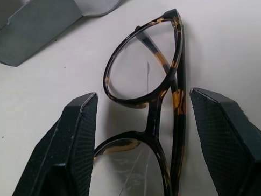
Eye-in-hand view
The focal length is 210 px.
Is the camera more than 9 centimetres away from the point at 77,24?

yes

The point at 11,124: more than 6 centimetres from the lens or not?

yes

How much more depth does the point at 140,183 have than the point at 246,132? Tell me briefly.

3.7 centimetres, approximately.

